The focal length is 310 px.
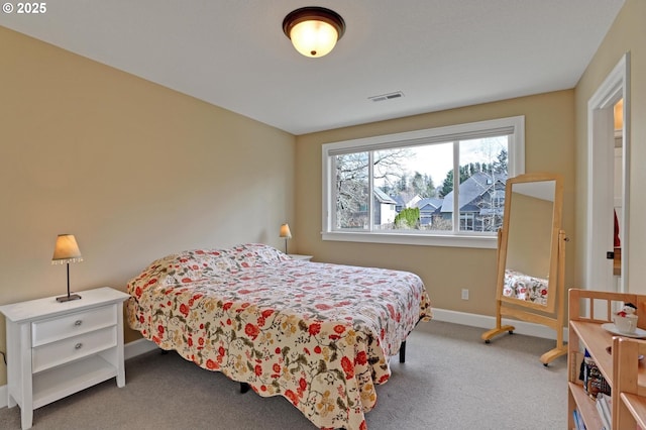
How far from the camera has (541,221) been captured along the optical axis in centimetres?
301

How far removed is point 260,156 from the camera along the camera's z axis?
4.19 metres

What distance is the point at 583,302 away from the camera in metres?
2.64

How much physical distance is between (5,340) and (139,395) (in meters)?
0.96

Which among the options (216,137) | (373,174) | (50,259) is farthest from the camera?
(373,174)

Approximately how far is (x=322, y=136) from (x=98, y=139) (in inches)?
111

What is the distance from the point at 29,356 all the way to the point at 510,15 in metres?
3.62

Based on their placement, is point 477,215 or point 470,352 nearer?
point 470,352

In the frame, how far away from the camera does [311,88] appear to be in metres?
3.07

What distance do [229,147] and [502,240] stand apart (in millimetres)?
3193

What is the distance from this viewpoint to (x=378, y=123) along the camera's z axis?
163 inches

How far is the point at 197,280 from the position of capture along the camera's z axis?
2.64 metres

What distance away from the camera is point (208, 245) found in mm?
3482

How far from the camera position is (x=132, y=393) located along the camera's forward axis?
2221 mm

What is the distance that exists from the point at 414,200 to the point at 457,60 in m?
1.84

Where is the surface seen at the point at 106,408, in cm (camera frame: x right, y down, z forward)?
(-143, 127, 205)

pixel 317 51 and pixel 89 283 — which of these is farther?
pixel 89 283

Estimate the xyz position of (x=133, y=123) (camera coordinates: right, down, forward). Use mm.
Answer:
(-1721, -831, 2824)

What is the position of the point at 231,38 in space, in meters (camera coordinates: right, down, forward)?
(-0.65, -1.25, 2.21)

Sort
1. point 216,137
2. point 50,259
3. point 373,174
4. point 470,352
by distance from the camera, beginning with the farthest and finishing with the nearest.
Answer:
point 373,174 > point 216,137 > point 470,352 > point 50,259

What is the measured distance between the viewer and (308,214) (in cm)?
476

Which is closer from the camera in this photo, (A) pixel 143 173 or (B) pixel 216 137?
(A) pixel 143 173

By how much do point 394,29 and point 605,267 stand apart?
2.44 m
